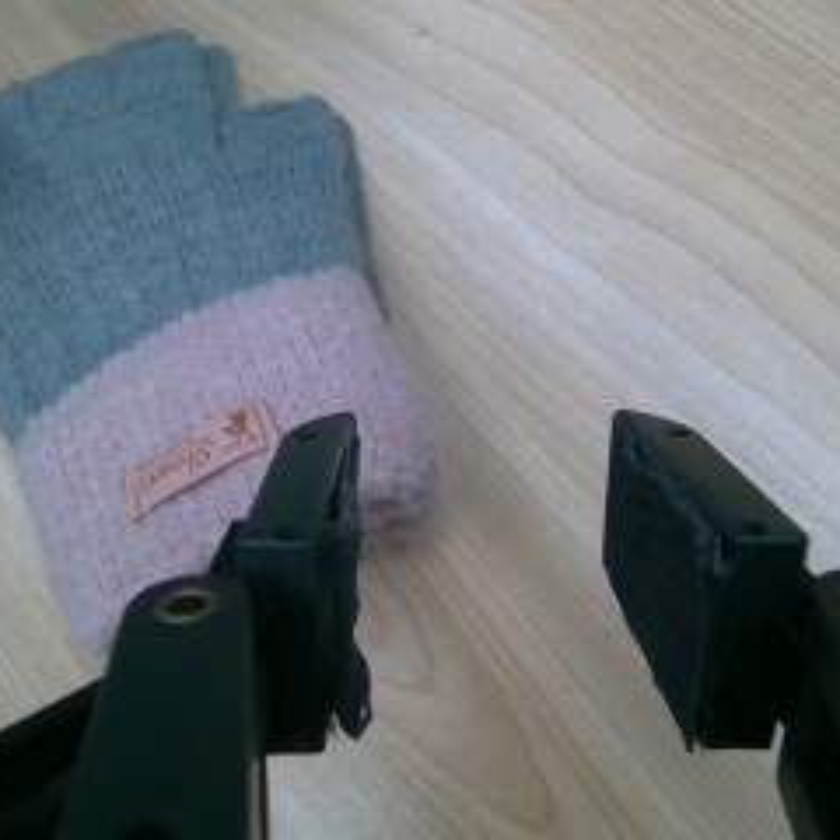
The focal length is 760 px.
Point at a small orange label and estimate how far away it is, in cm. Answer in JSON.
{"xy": [236, 435], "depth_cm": 14.8}
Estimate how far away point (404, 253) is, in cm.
19.3
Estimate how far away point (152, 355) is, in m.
0.168
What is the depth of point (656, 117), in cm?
19.9
